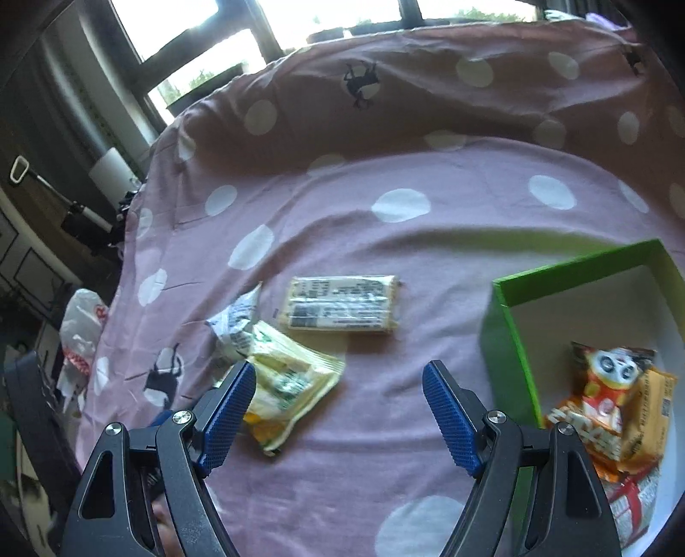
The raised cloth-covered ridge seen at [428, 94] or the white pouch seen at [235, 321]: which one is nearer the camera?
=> the white pouch
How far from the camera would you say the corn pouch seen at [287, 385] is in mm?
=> roughly 190 mm
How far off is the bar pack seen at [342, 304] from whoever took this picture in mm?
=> roughly 222 mm
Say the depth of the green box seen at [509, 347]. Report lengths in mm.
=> roughly 120 mm
